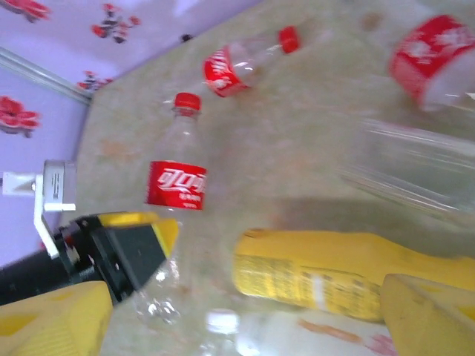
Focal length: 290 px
Poking the red cap at pixel (289,38) so it drifts toward the red-labelled cartoon bottle at pixel (177,174): right or left side, as the camera sees it?
right

If a banner gradually covered the image from the top down, which of the red cap at pixel (289,38) or the red-labelled cartoon bottle at pixel (177,174) would be hidden first?
the red cap

Imagine showing someone this image flipped left-to-right; which object would they see farther left, the red-labelled cartoon bottle at pixel (177,174) or the red cap at pixel (289,38)?
the red cap

Turn the image upside down: which of the red-labelled cartoon bottle at pixel (177,174) or the red cap at pixel (289,38) would now appear lower?
the red cap

